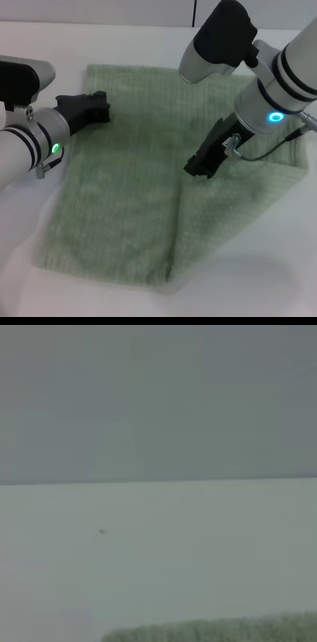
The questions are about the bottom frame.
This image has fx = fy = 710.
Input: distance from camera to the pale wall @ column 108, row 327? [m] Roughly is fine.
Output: ~0.31m.
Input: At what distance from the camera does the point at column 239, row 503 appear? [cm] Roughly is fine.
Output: ~35cm.
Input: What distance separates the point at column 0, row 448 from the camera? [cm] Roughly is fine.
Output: ~32cm.
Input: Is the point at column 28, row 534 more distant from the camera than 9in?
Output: Yep.
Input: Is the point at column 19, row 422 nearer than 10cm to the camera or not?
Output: Nope.
